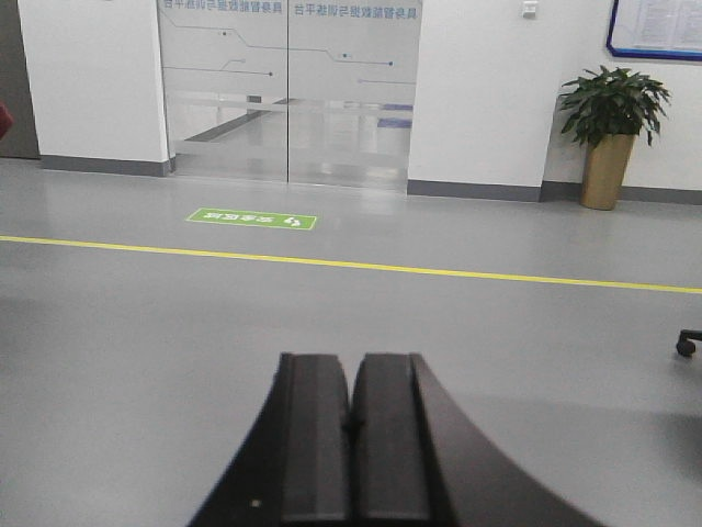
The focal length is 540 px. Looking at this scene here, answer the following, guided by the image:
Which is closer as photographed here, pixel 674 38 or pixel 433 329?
pixel 433 329

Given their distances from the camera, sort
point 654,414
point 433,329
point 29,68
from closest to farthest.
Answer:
point 654,414 < point 433,329 < point 29,68

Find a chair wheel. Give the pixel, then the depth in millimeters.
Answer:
(688, 345), 2013 millimeters

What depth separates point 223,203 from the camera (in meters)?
3.594

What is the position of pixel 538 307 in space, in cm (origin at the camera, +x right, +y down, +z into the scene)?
(79.8, 26.4, 232.5)

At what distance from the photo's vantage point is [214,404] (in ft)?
5.278

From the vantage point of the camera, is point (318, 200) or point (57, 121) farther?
point (57, 121)

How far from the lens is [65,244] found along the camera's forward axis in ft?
9.100

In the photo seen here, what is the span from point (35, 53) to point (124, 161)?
0.969 meters

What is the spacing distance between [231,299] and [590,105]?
2760mm

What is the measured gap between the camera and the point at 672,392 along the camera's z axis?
70.10 inches

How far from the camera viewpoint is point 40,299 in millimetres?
2193

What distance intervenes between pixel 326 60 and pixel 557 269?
86.41 inches

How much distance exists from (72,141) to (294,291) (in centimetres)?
277.6

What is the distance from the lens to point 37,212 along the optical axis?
10.657 ft

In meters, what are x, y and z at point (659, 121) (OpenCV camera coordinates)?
(2.233, -0.907, 3.956)

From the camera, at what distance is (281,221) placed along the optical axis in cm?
330.1

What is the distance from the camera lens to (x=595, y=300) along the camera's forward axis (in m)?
2.420
